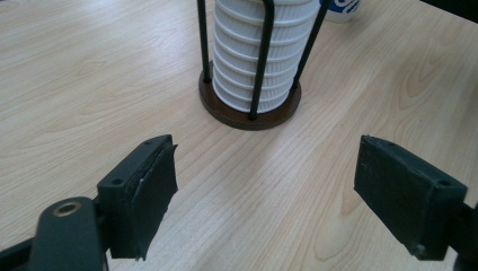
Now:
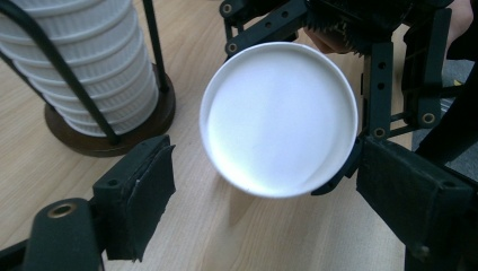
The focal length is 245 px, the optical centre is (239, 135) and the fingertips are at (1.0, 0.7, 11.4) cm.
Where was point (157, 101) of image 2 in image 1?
[288, 93]
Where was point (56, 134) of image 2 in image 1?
[204, 102]
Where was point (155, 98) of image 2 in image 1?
[288, 91]
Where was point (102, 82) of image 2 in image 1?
[274, 64]
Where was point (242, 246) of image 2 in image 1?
[353, 236]
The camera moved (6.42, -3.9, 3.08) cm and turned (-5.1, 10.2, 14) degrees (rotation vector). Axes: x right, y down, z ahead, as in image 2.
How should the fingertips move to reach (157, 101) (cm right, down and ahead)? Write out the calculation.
In image 1: (288, 93)
Lens distortion: small
Without the rotation = (288, 93) rotated by (5.1, -10.2, -14) degrees = (230, 66)
Parallax in x = 230 − 157 = 73 px
Pixels from centre = 230 − 239 = -9 px
Depth = (focal length × move right − pixels from centre × move ahead) / parallax = (245 × 6.42 − (-9) × 3.08) / 73 = (1572.9 − (-27.72)) / 73 = 1600.62 / 73 = 21.9 cm
Right of the camera = (x − centre x) × depth / focal length = (157 − 239) × 21.9 / 245 = -7.3 cm
Down from the camera = (y − centre y) × depth / focal length = (101 − 135) × 21.9 / 245 = -3.0 cm
From the fingertips = (right, down, depth) − fingertips = (-7.3, -3.0, 21.9) − (1.0, 0.7, 11.4) = (-8.3, -3.7, 10.5) cm
If I closed now, would that point be between the fingertips? no
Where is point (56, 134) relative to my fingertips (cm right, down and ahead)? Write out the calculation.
In image 1: (204, 102)
Lens distortion: small
Without the rotation = (204, 102) rotated by (5.1, -10.2, -14) degrees = (147, 93)
Parallax in x = 147 − 56 = 91 px
Pixels from centre = 147 − 239 = -92 px
Depth = (focal length × move right − pixels from centre × move ahead) / parallax = (245 × 6.42 − (-92) × 3.08) / 91 = (1572.9 − (-283.36)) / 91 = 1856.26 / 91 = 20.4 cm
Right of the camera = (x − centre x) × depth / focal length = (56 − 239) × 20.4 / 245 = -15.2 cm
Down from the camera = (y − centre y) × depth / focal length = (134 − 135) × 20.4 / 245 = -0.1 cm
From the fingertips = (right, down, depth) − fingertips = (-15.2, -0.1, 20.4) − (1.0, 0.7, 11.4) = (-16.2, -0.8, 9.0) cm
If I closed now, would that point be between the fingertips? no
